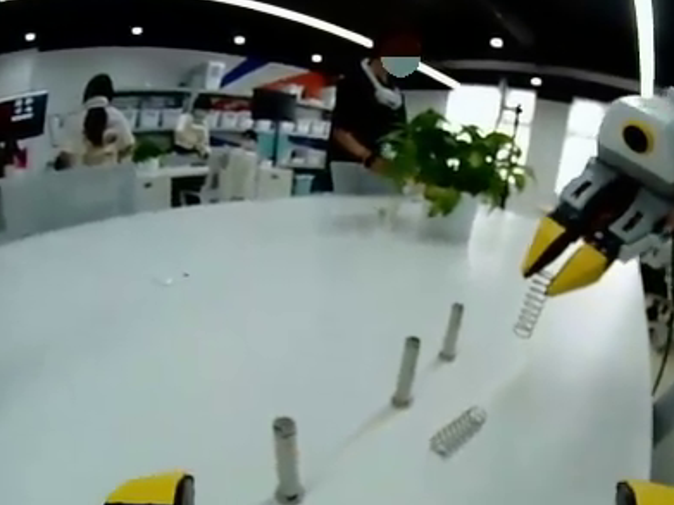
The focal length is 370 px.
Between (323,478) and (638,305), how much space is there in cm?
72.2

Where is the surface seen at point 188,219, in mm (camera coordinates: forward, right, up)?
(925, -399, 98)

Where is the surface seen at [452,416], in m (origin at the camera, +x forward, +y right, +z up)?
(0.252, 0.087, -0.126)

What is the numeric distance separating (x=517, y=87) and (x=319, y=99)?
303.2 centimetres

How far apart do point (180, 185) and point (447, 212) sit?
2613mm

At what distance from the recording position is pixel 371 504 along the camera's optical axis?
0.563 ft

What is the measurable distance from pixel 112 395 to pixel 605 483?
0.387 m

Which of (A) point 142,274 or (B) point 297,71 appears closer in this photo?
(A) point 142,274

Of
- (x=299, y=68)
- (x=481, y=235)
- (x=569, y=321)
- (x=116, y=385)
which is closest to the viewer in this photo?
(x=116, y=385)

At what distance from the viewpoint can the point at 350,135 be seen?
1513 mm

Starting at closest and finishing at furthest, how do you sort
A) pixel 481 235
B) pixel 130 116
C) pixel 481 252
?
pixel 481 252 < pixel 481 235 < pixel 130 116

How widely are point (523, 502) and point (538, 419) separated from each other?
3.78 inches

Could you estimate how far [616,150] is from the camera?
212 mm

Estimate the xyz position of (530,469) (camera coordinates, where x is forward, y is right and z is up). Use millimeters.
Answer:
(189, 127, -146)

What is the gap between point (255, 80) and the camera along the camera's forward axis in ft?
16.389

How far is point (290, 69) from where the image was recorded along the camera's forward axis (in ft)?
17.037

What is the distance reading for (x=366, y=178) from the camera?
5.060 ft

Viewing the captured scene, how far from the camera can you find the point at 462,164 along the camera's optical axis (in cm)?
83.3

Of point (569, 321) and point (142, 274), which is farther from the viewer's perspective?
point (142, 274)

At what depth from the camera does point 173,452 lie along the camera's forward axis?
0.199 metres

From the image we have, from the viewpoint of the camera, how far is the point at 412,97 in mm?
5753

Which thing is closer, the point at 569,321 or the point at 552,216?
the point at 552,216

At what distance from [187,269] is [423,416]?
43.3 cm
